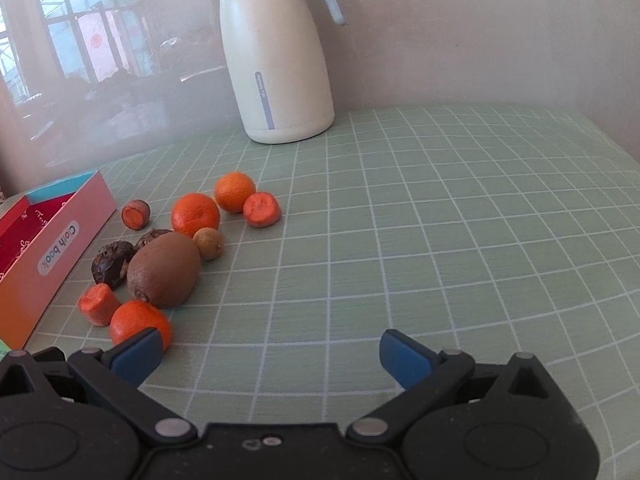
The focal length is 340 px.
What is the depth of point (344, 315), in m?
0.197
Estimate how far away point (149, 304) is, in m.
0.211
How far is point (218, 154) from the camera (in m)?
0.450
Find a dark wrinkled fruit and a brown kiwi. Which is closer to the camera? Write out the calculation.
Dark wrinkled fruit: pixel (109, 268), depth ≈ 25.6 cm
Brown kiwi: pixel (162, 276), depth ≈ 20.7 cm
Compare the depths: 20.7 < 25.6
Closer to the camera: brown kiwi
